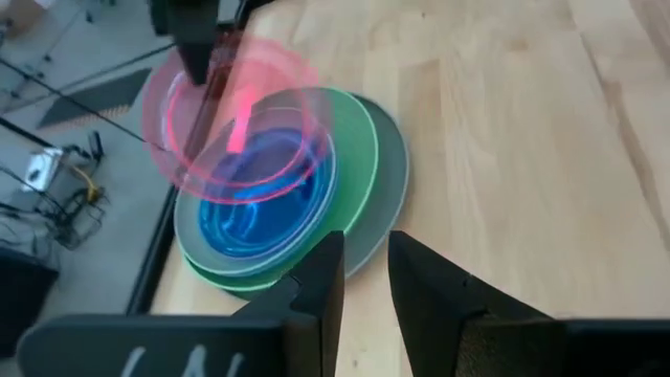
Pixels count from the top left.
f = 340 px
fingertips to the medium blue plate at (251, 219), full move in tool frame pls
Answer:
In the end effector's frame, the offset from the fingertips to the medium blue plate at (251, 219) is 10 centimeters left, 9 centimeters down and 23 centimeters forward.
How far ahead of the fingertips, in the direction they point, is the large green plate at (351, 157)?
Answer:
Looks like 24 centimeters.
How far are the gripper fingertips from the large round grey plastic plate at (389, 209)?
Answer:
Roughly 20 centimeters.
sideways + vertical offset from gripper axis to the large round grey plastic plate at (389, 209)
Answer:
Move the gripper 4 centimeters right and 7 centimeters down.
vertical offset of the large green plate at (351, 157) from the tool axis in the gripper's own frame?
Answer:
For the arm to point straight at the large green plate at (351, 157), its up/down shift in gripper coordinates is 3 centimeters down.
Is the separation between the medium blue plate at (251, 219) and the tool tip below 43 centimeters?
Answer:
yes
